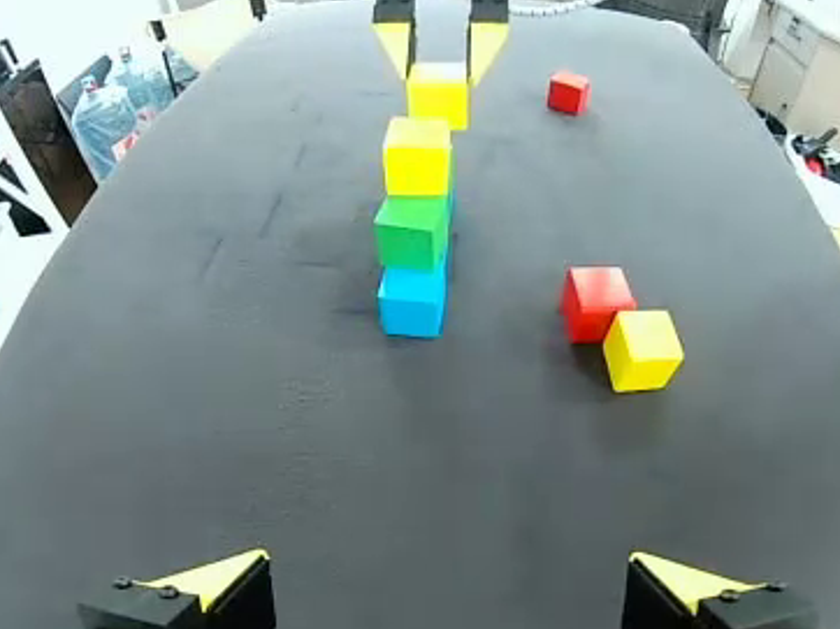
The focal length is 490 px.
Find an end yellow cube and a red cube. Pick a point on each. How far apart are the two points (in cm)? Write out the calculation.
End yellow cube: pixel (437, 87), depth ≈ 22.4 cm
Red cube: pixel (597, 291), depth ≈ 24.1 cm
Offset across the image ≈ 13.6 cm
Depth offset = 24.1 − 22.4 = 1.7 cm
Distance = √(offset across the image² + depth offset²) = √(13.6² + 1.7²) = 13.7 cm
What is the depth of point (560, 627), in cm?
18.6
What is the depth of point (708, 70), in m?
0.484
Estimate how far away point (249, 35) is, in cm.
54.9
